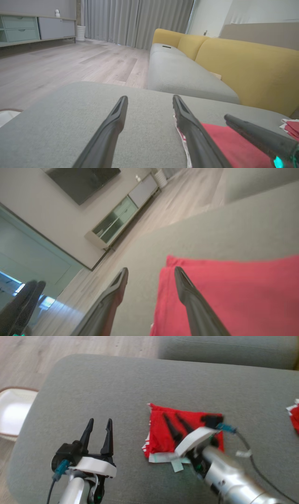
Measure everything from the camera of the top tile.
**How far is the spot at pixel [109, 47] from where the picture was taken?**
Roughly 2.913 m from the viewpoint.

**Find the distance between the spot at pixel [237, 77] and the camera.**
I'd estimate 0.833 m.

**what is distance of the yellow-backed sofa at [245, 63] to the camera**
Roughly 0.788 m from the viewpoint.

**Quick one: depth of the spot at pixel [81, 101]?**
Estimated at 0.329 m.

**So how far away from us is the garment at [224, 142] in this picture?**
It's 0.235 m away.

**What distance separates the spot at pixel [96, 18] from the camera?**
Looks like 3.311 m.

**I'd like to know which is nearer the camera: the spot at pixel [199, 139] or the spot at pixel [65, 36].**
the spot at pixel [199, 139]

